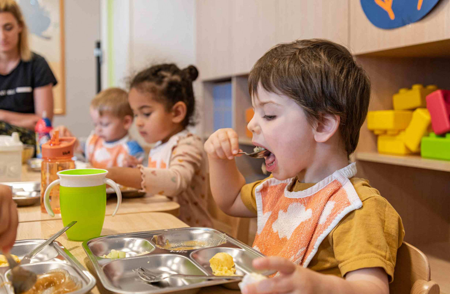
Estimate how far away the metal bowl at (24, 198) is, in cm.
107.8
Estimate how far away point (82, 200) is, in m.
0.77
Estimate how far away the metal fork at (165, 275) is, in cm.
56.7
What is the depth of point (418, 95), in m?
1.53
